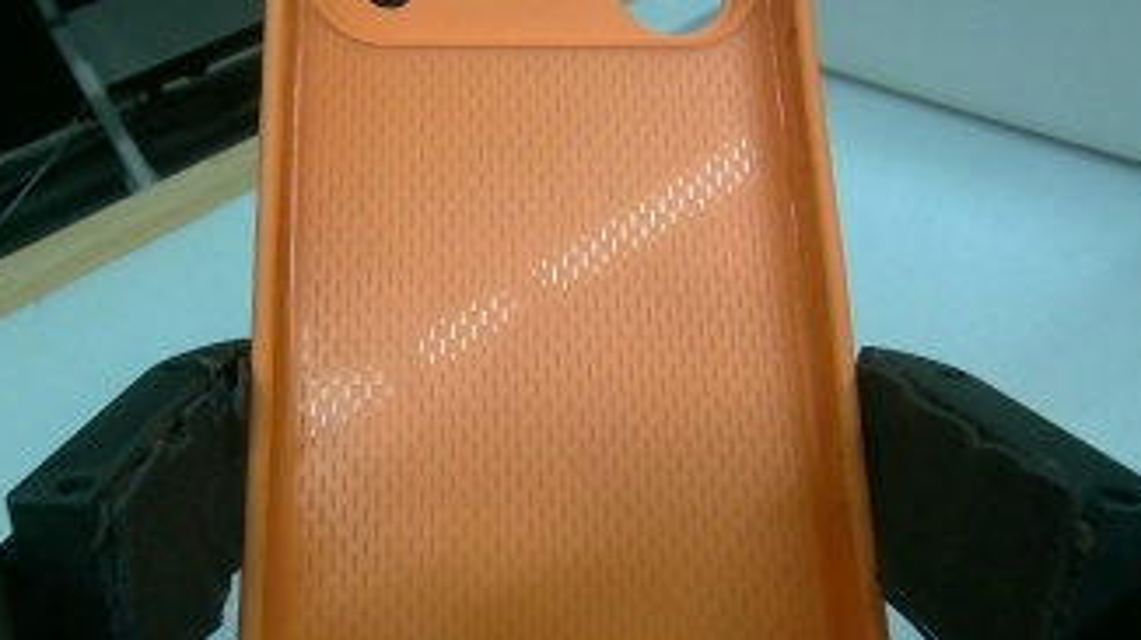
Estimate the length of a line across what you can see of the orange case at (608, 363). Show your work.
Actual size ≈ 6.8 cm
Edge pixels: (257, 363), (848, 363)
Size in the image = 848 - 257 = 591 px
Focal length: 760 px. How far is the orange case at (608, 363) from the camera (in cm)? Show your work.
Distance = focal length · actual size / size in the image = 760 · 6.8 / 591 = 8.7 cm
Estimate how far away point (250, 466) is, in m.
0.087
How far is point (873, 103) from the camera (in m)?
0.357
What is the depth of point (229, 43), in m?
2.039
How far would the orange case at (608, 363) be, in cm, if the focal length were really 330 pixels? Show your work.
Distance = focal length · actual size / size in the image = 330 · 6.8 / 591 = 3.8 cm
